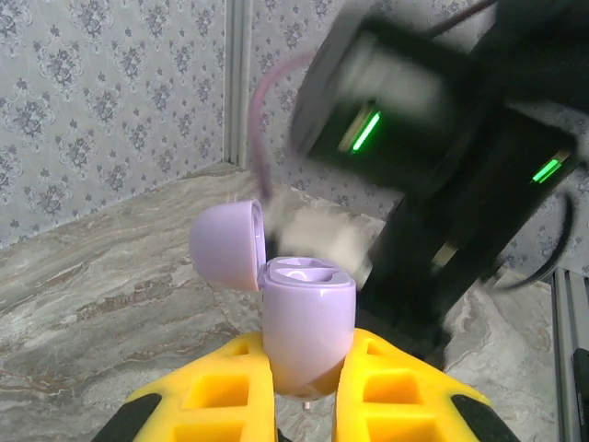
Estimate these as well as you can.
> Tell me the distance between the camera and the lilac case seen at (308, 314).
A. 1.0 in
B. 2.7 in
C. 0.6 in
D. 1.6 in
B. 2.7 in
> Not the pixel distance, the real one: how far is the surface at (173, 243) from the lilac case seen at (308, 314)?
A. 20.9 in
B. 43.2 in
A. 20.9 in
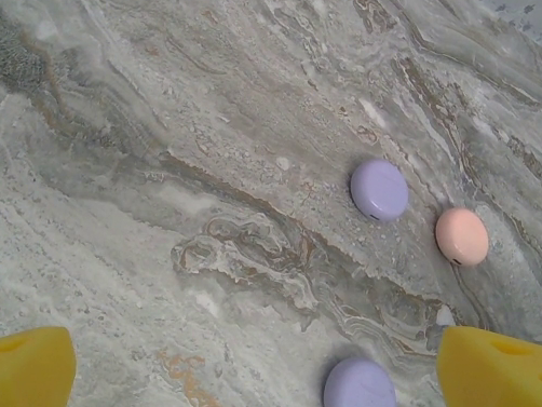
> Tell me the distance between the camera and the pink case seen at (462, 235).
A. 8.6 in
B. 13.9 in
B. 13.9 in
> Not the pixel distance, the real one: how far is the pink case seen at (462, 235) from the surface at (424, 380)?
A. 2.3 in
B. 3.3 in
C. 4.6 in
D. 1.7 in
C. 4.6 in
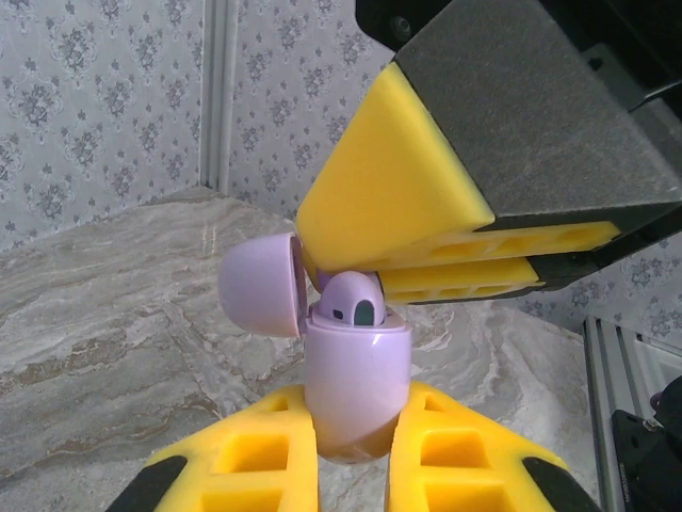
> Tell me the distance between the camera and the lilac case seen at (357, 373).
A. 5.6 in
B. 3.9 in
C. 8.0 in
D. 2.8 in
D. 2.8 in
> Not the pixel distance, the real one: how far is the lilac case seen at (357, 373) from the lilac earbud seen at (352, 300)?
0.5 in
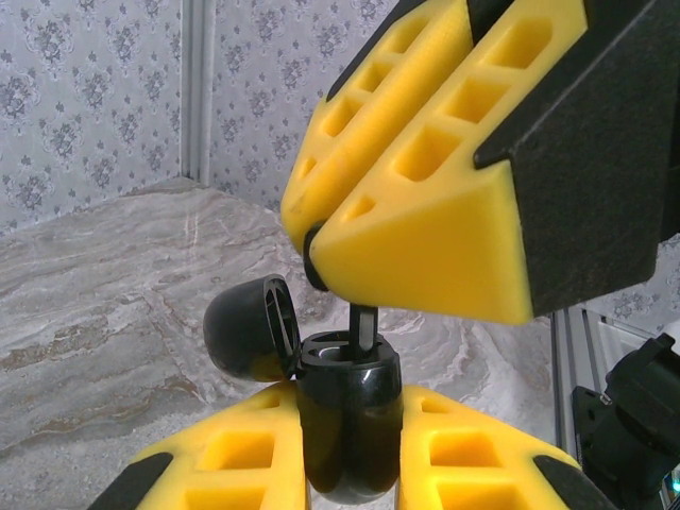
> Tell me the distance between the camera and the surface at (68, 420).
A. 3.5 in
B. 1.8 in
C. 6.9 in
D. 13.6 in
D. 13.6 in
> Not the pixel distance, the real one: how far is the black earbud seen at (362, 322) from the bench seen at (106, 298)?
A. 33.5 in
B. 19.1 in
C. 58.9 in
D. 10.9 in
B. 19.1 in
